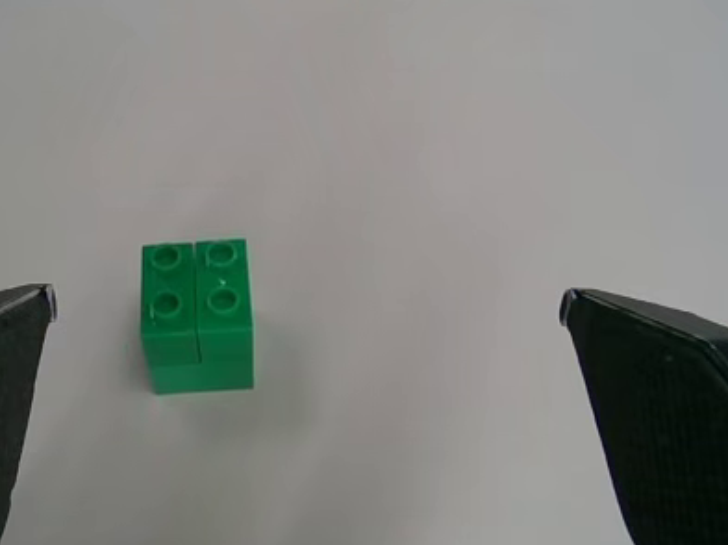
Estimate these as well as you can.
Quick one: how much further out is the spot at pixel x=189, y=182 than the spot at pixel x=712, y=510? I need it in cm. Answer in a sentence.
I'd say 19.1 centimeters.
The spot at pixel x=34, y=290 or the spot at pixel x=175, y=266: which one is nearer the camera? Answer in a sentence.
The spot at pixel x=34, y=290 is in front.
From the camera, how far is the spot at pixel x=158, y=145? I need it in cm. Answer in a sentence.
It's roughly 27.5 centimeters from the lens.
